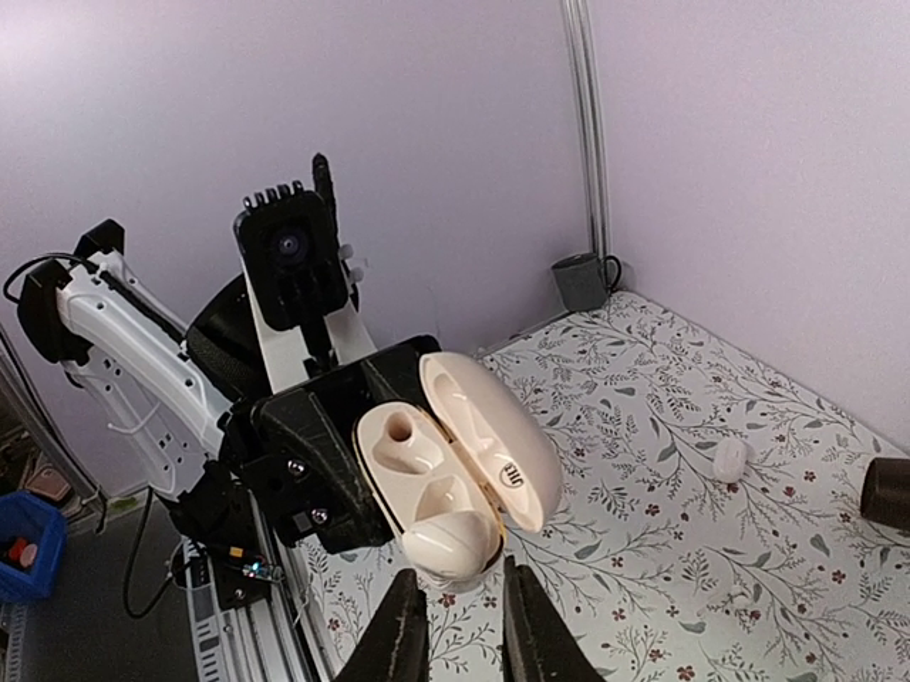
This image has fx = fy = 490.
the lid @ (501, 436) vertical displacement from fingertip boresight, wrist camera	0.024 m up.
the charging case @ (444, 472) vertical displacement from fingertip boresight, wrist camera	0.009 m up.
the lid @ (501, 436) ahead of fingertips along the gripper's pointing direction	0.022 m.
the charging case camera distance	0.115 m.
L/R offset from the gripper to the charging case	0.004 m to the left.
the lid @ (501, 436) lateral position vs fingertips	0.008 m to the right.
